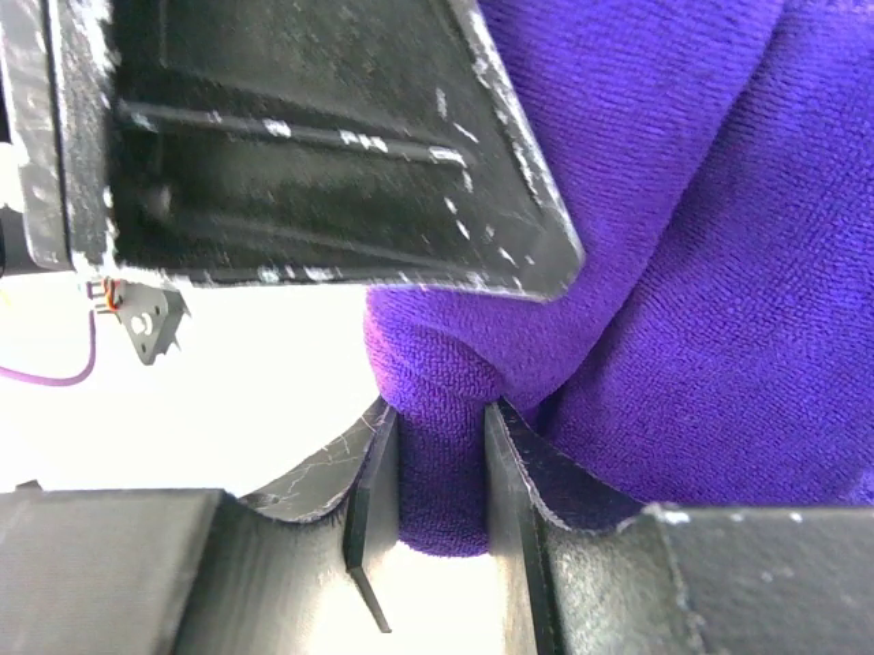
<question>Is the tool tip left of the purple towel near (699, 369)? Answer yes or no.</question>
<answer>yes</answer>
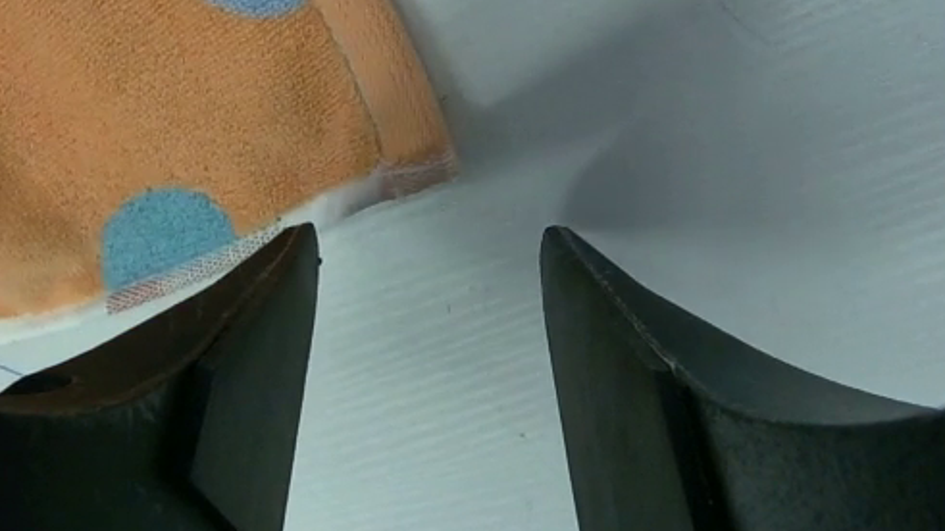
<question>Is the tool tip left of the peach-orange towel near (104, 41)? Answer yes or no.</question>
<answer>no</answer>
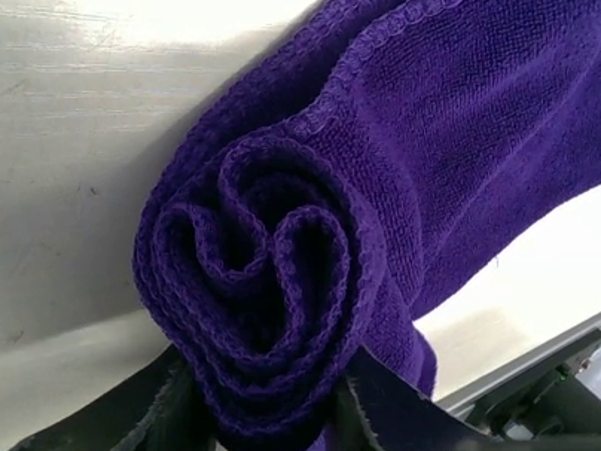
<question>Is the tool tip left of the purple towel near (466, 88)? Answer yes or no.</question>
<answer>yes</answer>
